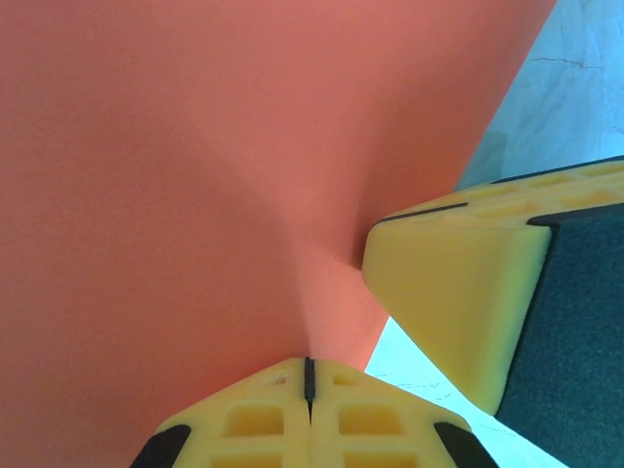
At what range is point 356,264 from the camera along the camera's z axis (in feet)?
0.306

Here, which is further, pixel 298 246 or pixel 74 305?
pixel 298 246

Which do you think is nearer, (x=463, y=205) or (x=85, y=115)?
(x=85, y=115)

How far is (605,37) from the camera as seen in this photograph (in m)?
0.125

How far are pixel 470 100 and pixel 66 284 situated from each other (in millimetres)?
99

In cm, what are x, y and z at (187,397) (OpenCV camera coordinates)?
(-2.6, 3.4, 7.9)

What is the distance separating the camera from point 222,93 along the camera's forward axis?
0.222ft

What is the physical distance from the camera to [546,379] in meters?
0.061

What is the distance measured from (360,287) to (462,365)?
33 millimetres

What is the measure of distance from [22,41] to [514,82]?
0.112 meters

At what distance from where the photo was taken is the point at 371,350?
10.4 centimetres

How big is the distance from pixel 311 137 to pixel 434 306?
1.62 inches

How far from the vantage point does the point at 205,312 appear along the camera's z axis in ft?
0.250

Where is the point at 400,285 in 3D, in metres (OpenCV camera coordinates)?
(0.018, 0.011, 0.081)

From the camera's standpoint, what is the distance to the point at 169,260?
70 millimetres

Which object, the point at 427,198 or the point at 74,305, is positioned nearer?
the point at 74,305

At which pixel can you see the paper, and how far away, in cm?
[194,175], 6.9 cm

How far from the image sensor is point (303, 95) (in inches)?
2.98
